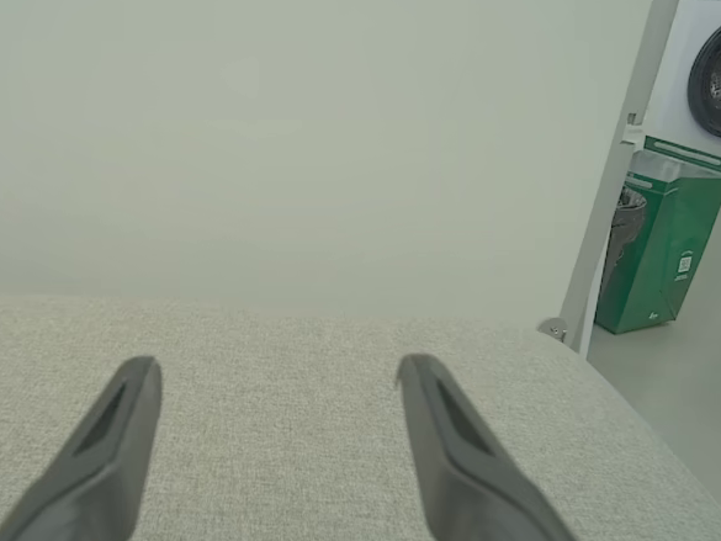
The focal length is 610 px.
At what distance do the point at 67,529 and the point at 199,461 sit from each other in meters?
0.23

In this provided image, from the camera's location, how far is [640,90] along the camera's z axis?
73.4cm

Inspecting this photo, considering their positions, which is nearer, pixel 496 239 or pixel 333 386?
pixel 333 386

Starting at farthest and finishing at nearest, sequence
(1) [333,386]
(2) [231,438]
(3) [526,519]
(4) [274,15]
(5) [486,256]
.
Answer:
(5) [486,256] > (4) [274,15] > (1) [333,386] > (2) [231,438] > (3) [526,519]

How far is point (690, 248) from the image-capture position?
151.9 cm

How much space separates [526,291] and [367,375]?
18.10 inches

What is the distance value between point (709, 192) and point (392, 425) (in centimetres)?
136.7

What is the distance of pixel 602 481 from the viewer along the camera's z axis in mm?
325

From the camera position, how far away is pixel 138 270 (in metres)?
0.74

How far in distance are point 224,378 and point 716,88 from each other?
332.1 centimetres

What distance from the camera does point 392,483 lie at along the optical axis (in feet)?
0.95

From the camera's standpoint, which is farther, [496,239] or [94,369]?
[496,239]

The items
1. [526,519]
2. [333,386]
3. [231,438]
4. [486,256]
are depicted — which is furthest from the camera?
[486,256]

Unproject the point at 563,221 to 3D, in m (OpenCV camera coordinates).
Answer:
(0.231, -0.055, 0.763)

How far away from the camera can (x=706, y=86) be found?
10.034ft

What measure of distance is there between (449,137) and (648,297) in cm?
100.5

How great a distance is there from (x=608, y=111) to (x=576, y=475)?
0.51m

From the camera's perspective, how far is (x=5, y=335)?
0.36 meters

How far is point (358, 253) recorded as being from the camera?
0.75 meters

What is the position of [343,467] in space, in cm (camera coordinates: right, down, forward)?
(-0.8, 9.7, 29.5)

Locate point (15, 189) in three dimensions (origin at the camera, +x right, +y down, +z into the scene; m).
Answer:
(-0.410, -0.100, 0.681)

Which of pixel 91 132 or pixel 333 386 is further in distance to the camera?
pixel 91 132

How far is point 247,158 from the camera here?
69.7cm
